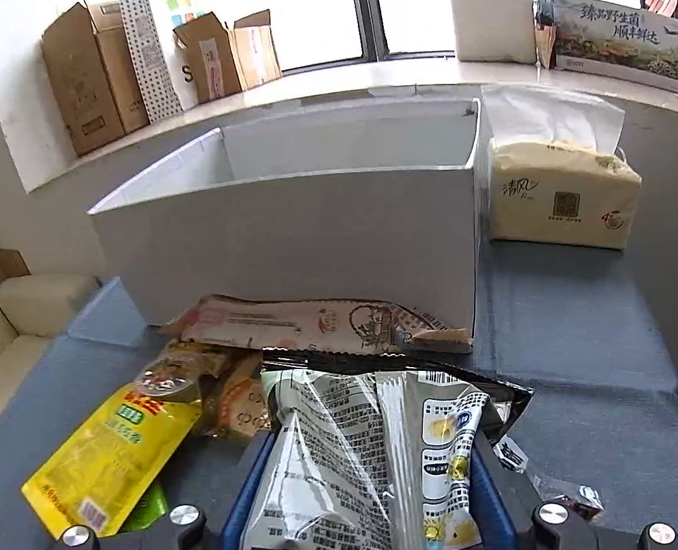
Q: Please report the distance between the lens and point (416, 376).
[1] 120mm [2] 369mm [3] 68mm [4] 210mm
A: 1
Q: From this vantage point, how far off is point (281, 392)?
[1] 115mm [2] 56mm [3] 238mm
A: 1
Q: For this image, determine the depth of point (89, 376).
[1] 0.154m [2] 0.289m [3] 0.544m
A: 2
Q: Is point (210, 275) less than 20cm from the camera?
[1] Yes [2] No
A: 2
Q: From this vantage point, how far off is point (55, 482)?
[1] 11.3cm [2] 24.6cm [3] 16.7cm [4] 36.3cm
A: 3
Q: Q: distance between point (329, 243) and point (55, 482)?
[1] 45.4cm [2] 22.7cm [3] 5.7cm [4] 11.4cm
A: 2
